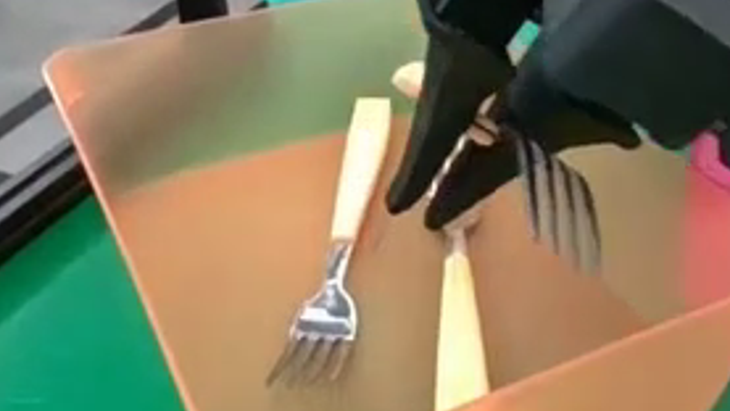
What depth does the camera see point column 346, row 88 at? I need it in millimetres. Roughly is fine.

434

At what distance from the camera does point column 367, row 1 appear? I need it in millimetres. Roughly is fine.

420

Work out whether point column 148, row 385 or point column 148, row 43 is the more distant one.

point column 148, row 43

